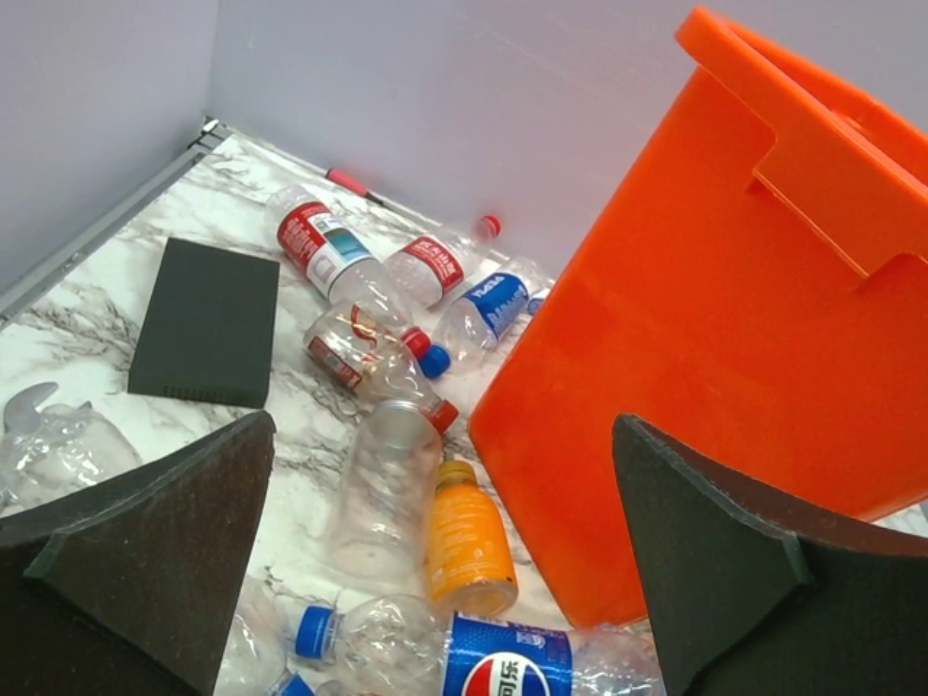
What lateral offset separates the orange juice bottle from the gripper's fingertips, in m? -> right 0.009
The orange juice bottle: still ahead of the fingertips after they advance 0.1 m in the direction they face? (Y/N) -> N
